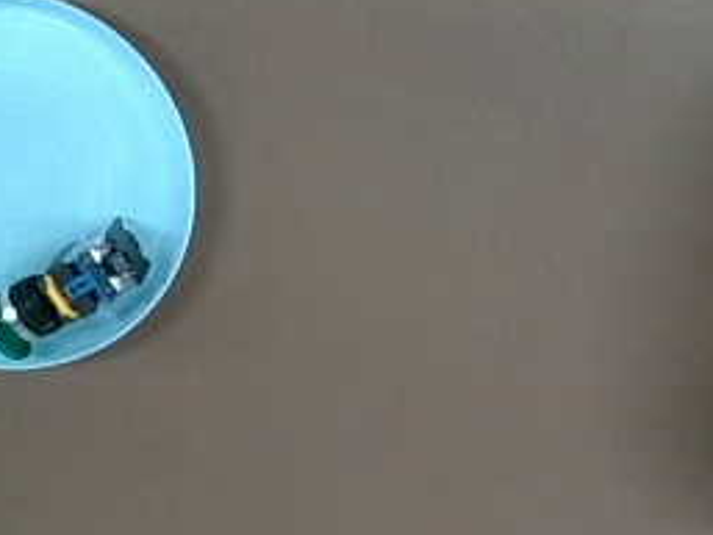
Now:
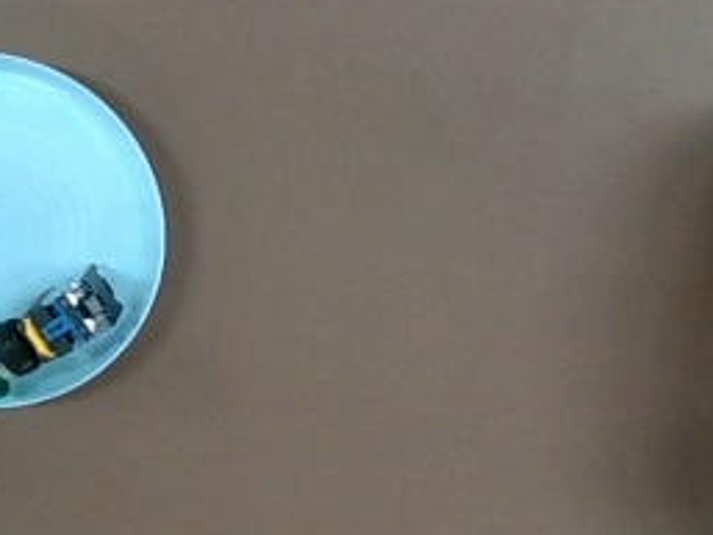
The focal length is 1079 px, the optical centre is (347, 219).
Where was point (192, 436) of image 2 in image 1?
[224, 399]
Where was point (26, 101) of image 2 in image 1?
[44, 40]
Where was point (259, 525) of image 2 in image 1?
[295, 492]
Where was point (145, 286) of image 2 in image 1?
[174, 242]
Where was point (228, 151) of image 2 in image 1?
[263, 95]
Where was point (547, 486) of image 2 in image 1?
[602, 456]
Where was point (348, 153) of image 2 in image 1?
[393, 98]
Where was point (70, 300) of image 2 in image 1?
[94, 257]
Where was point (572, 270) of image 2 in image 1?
[635, 226]
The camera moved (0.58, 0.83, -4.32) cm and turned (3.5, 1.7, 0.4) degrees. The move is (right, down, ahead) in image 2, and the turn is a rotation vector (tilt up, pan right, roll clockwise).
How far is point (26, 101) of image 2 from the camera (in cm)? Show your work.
Same point in image 1: (44, 40)
Lens distortion: small
Corrected for the turn = (44, 40) rotated by (-3.5, -1.7, -0.4) degrees = (11, 108)
Disparity in x = 11 − 26 = -15 px
Pixels from centre = 11 − 347 = -336 px
Depth = (focal length × move right − pixels from centre × move ahead) / disparity = (1079 × 0.58 − (-336) × (-4.32)) / (-15) = (625.82 − 1451.52) / (-15) = -825.7 / (-15) = 55.0 cm
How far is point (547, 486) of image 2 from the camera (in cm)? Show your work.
Same point in image 1: (602, 456)
Lens distortion: small
Corrected for the turn = (602, 456) rotated by (-3.5, -1.7, -0.4) degrees = (574, 523)
Disparity in y = 523 − 486 = 37 px
Pixels from centre = 523 − 219 = 304 px
Depth = (focal length × move down − pixels from centre × move ahead) / disparity = (1079 × 0.83 − 304 × (-4.32)) / 37 = (895.57 − (-1313.28)) / 37 = 2208.85 / 37 = 59.7 cm
